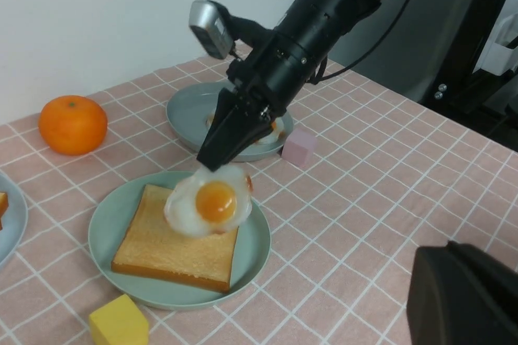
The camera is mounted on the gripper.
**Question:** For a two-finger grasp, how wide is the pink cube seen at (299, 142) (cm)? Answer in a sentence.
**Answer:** To grasp the pink cube seen at (299, 142), the gripper must open about 4.1 centimetres.

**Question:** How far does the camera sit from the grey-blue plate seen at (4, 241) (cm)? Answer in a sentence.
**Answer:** The grey-blue plate seen at (4, 241) is at a depth of 45.8 centimetres.

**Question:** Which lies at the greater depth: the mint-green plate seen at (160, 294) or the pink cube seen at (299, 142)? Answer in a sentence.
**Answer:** Of the two, the mint-green plate seen at (160, 294) and the pink cube seen at (299, 142), the farther is the pink cube.

